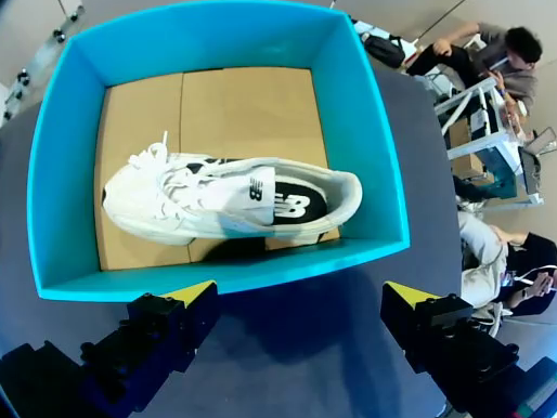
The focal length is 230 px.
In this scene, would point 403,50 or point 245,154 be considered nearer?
point 245,154

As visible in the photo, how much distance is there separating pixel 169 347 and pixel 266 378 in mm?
305

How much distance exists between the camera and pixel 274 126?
1.036 ft

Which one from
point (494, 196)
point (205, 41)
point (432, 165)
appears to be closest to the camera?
point (205, 41)

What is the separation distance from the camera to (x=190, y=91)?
29.2cm

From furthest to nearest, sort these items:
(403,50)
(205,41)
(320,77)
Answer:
(403,50), (320,77), (205,41)

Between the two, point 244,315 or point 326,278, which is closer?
point 244,315

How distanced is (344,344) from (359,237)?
0.622ft

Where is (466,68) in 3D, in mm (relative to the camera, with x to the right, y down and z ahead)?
(1245, -957, 920)

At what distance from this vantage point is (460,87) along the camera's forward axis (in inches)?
56.45

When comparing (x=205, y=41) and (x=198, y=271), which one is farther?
(x=205, y=41)

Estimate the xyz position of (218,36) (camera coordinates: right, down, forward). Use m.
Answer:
(-0.086, -0.226, 0.231)

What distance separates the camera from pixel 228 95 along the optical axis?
304 mm

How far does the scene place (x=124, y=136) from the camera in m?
0.27

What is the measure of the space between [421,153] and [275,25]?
1.175 ft

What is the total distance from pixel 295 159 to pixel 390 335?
348mm

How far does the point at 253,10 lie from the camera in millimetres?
194

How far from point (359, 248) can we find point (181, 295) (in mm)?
167

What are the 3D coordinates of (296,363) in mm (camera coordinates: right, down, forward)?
(21, 238, 294)

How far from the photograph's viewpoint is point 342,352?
310 mm

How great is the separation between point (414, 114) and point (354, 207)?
1.162ft

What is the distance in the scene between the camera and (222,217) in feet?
0.64

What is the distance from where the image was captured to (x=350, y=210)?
201 mm
